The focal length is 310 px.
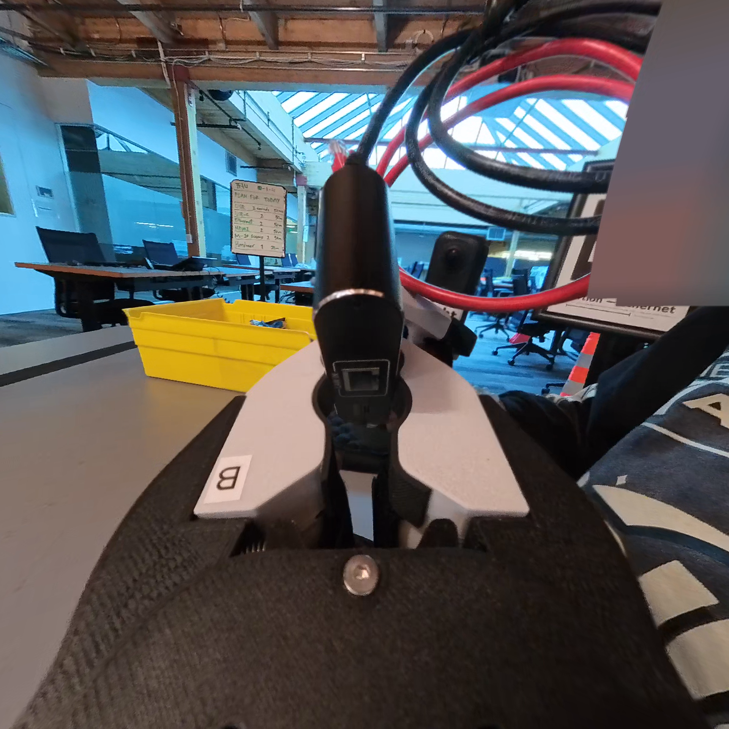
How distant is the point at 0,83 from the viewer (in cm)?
353.7

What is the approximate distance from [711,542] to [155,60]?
5777mm

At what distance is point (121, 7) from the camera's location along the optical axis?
2959 millimetres

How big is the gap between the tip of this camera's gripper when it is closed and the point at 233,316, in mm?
553

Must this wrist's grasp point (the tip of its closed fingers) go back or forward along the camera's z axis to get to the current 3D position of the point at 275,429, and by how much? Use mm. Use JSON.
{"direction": "back", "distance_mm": 62}

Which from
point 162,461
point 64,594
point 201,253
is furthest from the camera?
point 201,253

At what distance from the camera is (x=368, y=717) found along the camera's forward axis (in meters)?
0.037

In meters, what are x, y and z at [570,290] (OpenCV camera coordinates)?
(0.075, -0.027, 0.112)

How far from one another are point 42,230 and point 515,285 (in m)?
4.205

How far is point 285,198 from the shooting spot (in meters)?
1.456

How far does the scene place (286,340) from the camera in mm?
389

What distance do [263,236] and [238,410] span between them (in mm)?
1585

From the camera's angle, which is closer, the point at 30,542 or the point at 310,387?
the point at 310,387

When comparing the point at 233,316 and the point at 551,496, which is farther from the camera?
the point at 233,316

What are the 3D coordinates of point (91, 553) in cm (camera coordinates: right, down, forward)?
(-16.9, 11.7, 19.0)

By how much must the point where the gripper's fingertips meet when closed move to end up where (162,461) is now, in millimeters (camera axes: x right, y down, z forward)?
(-184, 99, 137)

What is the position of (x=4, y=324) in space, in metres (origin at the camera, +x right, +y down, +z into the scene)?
(-3.969, -0.437, 3.371)

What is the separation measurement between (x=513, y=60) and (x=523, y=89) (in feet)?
0.057

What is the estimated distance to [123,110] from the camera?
14.267 ft

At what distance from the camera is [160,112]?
4.852 m

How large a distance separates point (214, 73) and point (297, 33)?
108.8 cm

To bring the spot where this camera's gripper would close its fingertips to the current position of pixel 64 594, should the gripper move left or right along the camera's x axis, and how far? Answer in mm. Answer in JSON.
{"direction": "left", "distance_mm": 163}

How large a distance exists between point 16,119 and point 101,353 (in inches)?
225.30

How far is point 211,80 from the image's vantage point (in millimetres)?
3703

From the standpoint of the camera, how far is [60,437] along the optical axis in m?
0.303

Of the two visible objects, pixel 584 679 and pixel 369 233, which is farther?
pixel 369 233

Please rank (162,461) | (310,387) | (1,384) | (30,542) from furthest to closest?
(1,384)
(162,461)
(30,542)
(310,387)
